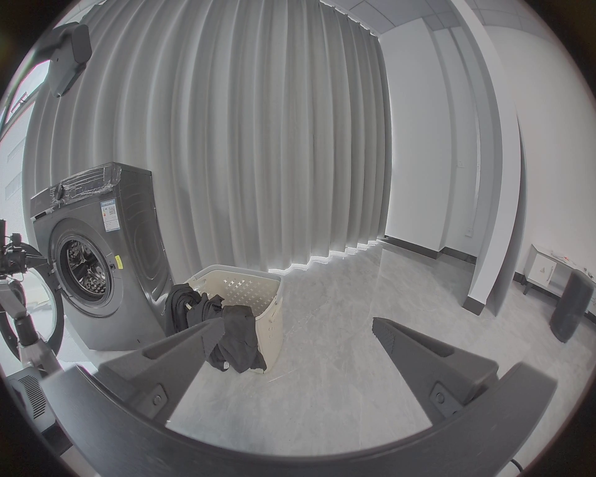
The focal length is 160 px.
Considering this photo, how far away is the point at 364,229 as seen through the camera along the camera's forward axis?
1744mm

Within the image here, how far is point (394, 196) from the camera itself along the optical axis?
177.6 cm

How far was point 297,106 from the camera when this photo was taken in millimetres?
987

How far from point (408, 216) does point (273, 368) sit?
1960 mm

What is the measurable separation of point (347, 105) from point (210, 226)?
1.51 meters

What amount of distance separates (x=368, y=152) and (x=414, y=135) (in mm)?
626

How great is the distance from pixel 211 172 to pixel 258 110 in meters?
0.50

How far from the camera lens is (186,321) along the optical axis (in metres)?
0.44

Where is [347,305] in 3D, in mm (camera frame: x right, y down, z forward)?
(306, 413, 927)

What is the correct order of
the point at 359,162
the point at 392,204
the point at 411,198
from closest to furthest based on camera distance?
1. the point at 359,162
2. the point at 411,198
3. the point at 392,204

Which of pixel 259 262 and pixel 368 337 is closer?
pixel 368 337

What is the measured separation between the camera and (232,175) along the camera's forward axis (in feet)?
3.04

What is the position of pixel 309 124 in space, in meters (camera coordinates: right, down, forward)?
(0.082, -0.844, 1.040)

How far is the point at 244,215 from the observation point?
107.5 centimetres

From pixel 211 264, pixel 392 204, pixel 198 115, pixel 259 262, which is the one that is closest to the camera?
pixel 198 115

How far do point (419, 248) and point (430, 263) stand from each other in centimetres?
28.4

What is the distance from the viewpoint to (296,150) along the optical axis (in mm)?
1097

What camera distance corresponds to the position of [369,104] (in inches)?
50.79

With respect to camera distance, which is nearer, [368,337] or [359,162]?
[368,337]

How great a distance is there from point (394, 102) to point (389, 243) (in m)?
1.80

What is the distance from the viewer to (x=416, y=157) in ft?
4.63

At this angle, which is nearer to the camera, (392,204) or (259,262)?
(259,262)

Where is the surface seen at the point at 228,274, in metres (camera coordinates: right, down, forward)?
(-0.314, 0.163, 0.688)
